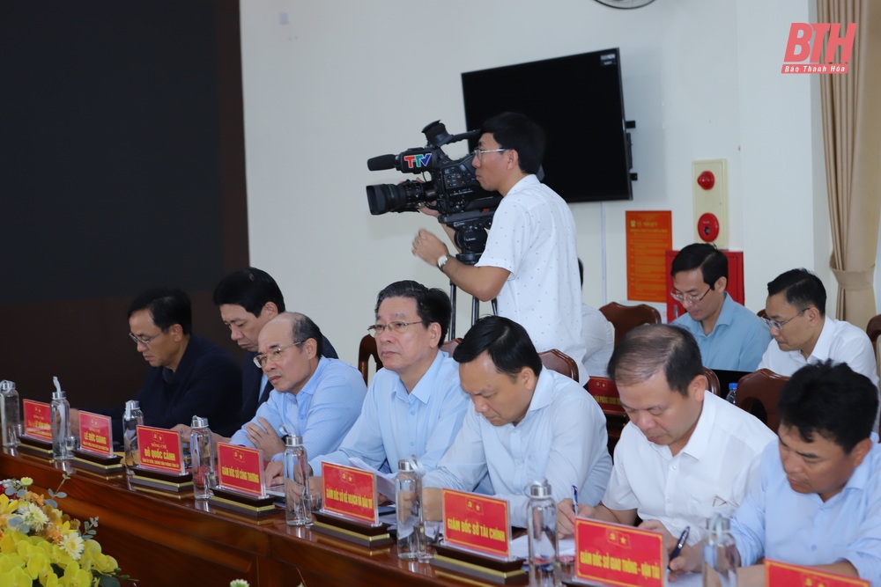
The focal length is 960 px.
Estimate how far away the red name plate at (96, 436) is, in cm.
265.2
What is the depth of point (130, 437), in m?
2.584
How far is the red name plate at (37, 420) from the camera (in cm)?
291.0
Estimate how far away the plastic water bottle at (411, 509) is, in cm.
176.1
